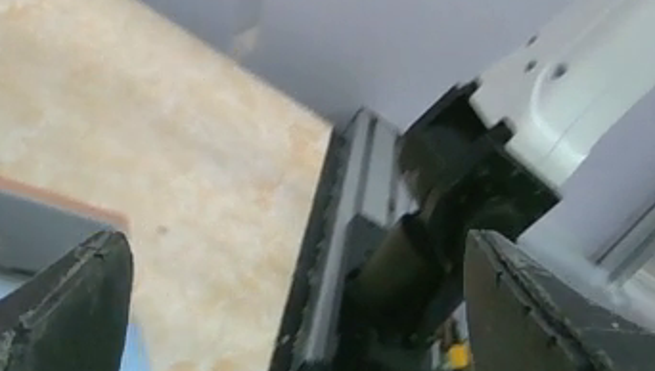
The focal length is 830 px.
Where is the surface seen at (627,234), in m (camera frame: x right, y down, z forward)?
(0.297, 0.048, 0.839)

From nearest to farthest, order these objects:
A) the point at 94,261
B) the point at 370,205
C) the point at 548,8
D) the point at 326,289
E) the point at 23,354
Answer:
the point at 23,354, the point at 94,261, the point at 326,289, the point at 370,205, the point at 548,8

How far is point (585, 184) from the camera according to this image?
0.827 m

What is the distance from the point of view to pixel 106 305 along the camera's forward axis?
130mm

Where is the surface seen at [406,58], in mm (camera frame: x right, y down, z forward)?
(75, -123, 797)

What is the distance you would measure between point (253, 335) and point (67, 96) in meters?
0.203

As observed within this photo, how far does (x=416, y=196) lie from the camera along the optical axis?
0.485 meters

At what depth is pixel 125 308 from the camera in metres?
0.145

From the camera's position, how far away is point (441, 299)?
50.0 centimetres

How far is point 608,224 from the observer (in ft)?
2.760

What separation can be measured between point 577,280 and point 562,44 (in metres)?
0.393

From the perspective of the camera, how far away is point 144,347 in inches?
15.84

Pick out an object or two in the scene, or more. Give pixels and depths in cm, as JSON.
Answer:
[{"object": "holder", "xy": [8, 240], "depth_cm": 38.8}]

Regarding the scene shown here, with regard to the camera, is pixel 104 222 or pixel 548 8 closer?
pixel 104 222

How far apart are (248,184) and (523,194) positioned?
8.05 inches

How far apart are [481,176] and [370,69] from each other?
0.374 metres

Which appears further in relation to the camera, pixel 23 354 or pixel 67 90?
pixel 67 90

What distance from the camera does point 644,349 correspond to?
94 mm
